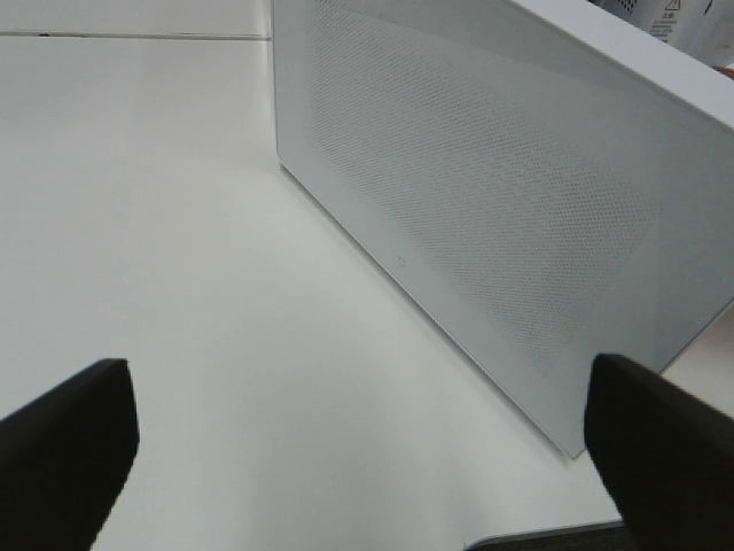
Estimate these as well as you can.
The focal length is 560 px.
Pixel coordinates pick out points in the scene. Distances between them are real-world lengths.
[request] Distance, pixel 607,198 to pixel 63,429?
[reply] ~23.3 cm
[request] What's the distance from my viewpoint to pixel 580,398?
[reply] Looks like 33.1 cm.
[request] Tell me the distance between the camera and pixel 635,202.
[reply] 24.5 cm, roughly.
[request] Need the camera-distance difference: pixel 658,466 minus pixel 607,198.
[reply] Estimated -15.9 cm.
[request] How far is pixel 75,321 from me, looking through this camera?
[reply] 41.1 cm, roughly.
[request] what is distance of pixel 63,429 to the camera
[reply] The camera is 9.3 cm from pixel 63,429.
